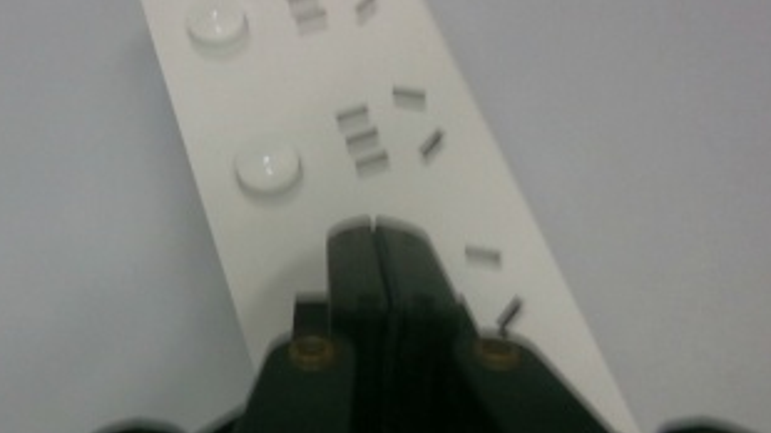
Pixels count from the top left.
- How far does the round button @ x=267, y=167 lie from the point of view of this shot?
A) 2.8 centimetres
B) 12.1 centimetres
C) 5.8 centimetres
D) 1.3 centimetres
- B) 12.1 centimetres
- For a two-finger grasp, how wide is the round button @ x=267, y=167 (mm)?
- 14 millimetres.
